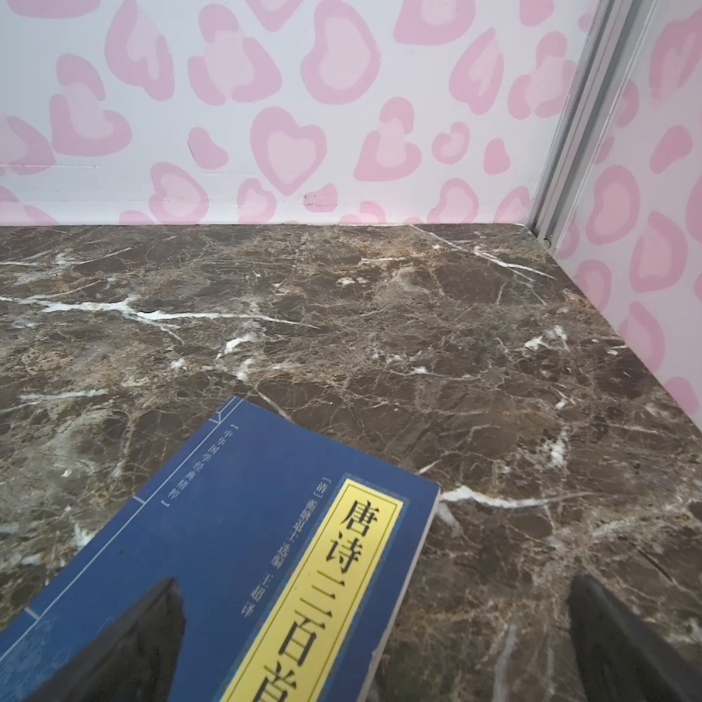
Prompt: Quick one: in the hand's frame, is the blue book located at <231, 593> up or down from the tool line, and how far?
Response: 6.8 cm down

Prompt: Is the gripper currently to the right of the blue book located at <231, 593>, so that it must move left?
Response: yes

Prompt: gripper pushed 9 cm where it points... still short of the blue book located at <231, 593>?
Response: no

